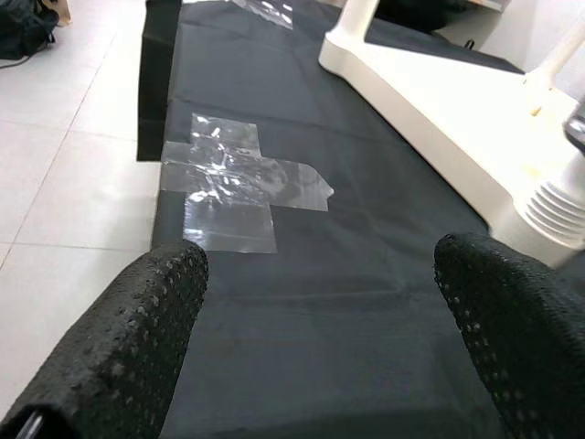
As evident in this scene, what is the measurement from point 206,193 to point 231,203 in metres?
0.02

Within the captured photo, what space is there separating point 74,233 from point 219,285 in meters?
0.97

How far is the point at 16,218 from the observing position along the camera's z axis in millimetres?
985

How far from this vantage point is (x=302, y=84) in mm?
442

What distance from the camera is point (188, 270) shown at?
89 millimetres

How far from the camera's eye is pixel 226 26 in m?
0.50

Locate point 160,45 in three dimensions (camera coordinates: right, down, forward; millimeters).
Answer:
(-272, -347, 743)

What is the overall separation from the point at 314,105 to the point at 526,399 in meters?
0.38

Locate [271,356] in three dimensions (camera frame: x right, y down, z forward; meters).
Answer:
(-0.012, 0.069, 0.188)

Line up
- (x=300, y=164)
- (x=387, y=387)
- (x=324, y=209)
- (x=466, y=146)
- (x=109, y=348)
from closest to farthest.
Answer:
(x=109, y=348), (x=387, y=387), (x=324, y=209), (x=300, y=164), (x=466, y=146)

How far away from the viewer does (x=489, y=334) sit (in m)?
0.08

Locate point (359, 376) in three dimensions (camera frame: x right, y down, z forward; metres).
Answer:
(0.033, 0.082, 0.193)

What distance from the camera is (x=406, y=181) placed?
0.35 metres

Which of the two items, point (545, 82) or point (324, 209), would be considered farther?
point (545, 82)

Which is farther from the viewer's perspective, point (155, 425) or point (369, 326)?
point (369, 326)

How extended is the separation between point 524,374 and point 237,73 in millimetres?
406

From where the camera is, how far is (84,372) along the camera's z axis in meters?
0.05

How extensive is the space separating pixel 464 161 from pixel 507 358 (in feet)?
1.02

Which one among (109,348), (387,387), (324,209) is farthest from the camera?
(324,209)

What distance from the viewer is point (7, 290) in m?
0.84

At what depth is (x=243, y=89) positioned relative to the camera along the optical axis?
39.0cm

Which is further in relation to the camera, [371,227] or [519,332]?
[371,227]

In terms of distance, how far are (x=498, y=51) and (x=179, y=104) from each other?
36.71 inches
